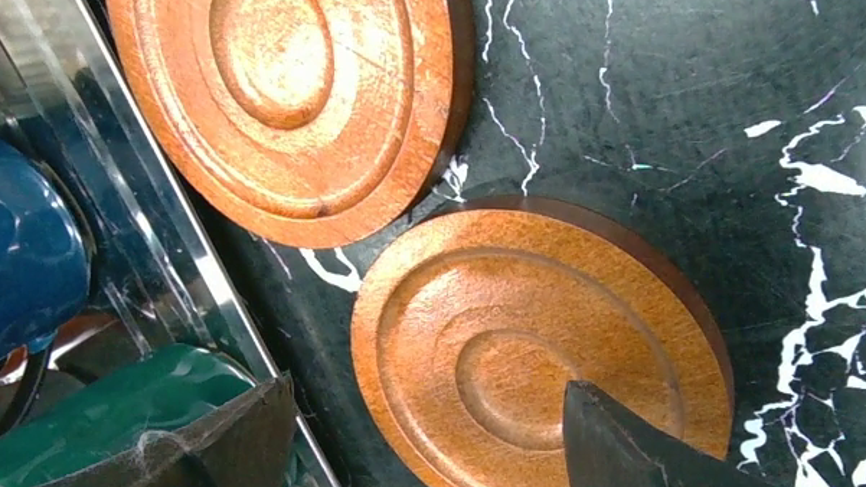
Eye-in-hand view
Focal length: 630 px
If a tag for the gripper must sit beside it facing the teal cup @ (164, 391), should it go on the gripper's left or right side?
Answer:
left
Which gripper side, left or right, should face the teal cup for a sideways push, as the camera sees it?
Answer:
left
